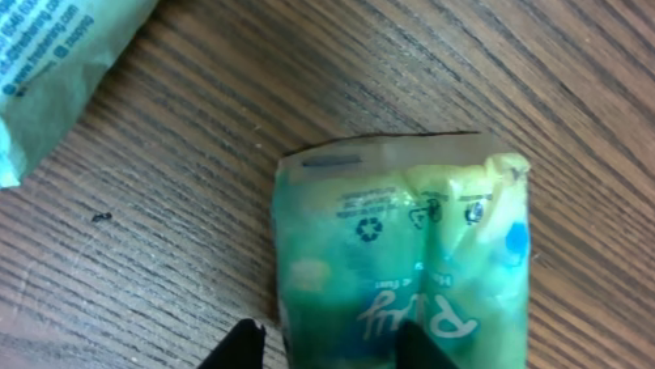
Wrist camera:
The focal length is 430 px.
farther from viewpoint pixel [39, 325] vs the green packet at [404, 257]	pixel [39, 325]
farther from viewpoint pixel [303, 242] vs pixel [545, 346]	pixel [545, 346]
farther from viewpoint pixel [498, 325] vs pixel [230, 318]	pixel [230, 318]
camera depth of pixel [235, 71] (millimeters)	93
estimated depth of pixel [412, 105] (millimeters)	97
